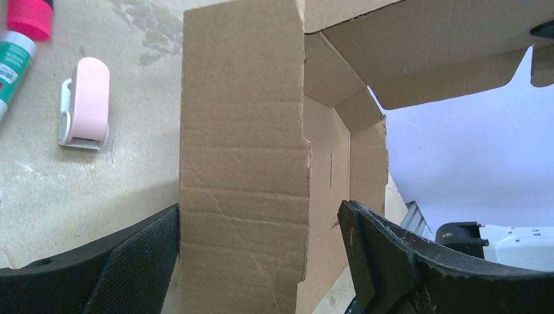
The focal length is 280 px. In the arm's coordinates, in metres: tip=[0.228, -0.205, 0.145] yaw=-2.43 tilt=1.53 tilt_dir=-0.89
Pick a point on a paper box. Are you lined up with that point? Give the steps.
Paper box: at (283, 147)
Going straight down, the gripper lands at: (153, 264)
Gap right in the image ≈ -0.024 m, after correcting for the viewing angle (in raw pixels, the point is right of the landing spot)
Gap up in the image ≈ 0.001 m
Image right, in the arm's axes = (cos(yaw), sin(yaw)) = (cos(-2.43), sin(-2.43)) = (-0.757, -0.653)
Image up, in the arm's axes = (-sin(yaw), cos(yaw)) = (0.653, -0.757)
Move = gap right · image right + gap up · image up = -0.024 · (-0.757, -0.653) + 0.001 · (0.653, -0.757) = (0.019, 0.015) m
New position = tip + move = (0.228, -0.205) + (0.019, 0.015) = (0.247, -0.190) m
Distance to move = √(0.019² + 0.015²) = 0.024 m
Lined up (within 0.02 m)? 0.024 ≥ 0.02, so no
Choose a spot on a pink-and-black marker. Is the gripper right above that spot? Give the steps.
Pink-and-black marker: at (29, 12)
Going straight down, the gripper lands at: (153, 264)
Gap right in the image ≈ -0.158 m
Gap up in the image ≈ 0.151 m
Image right, in the arm's axes = (cos(yaw), sin(yaw)) = (cos(-2.43), sin(-2.43)) = (-0.757, -0.653)
Image up, in the arm's axes = (-sin(yaw), cos(yaw)) = (0.653, -0.757)
Move = gap right · image right + gap up · image up = -0.158 · (-0.757, -0.653) + 0.151 · (0.653, -0.757) = (0.218, -0.011) m
New position = tip + move = (0.228, -0.205) + (0.218, -0.011) = (0.446, -0.216) m
Distance to move = √(0.218² + (-0.011)²) = 0.218 m
Lined up (within 0.02 m)? 0.218 ≥ 0.02, so no
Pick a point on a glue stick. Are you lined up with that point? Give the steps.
Glue stick: at (17, 47)
Going straight down, the gripper lands at: (153, 264)
Gap right in the image ≈ -0.147 m
Gap up in the image ≈ 0.112 m
Image right, in the arm's axes = (cos(yaw), sin(yaw)) = (cos(-2.43), sin(-2.43)) = (-0.757, -0.653)
Image up, in the arm's axes = (-sin(yaw), cos(yaw)) = (0.653, -0.757)
Move = gap right · image right + gap up · image up = -0.147 · (-0.757, -0.653) + 0.112 · (0.653, -0.757) = (0.184, 0.011) m
New position = tip + move = (0.228, -0.205) + (0.184, 0.011) = (0.412, -0.194) m
Distance to move = √(0.184² + 0.011²) = 0.184 m
Lined up (within 0.02 m)? 0.184 ≥ 0.02, so no
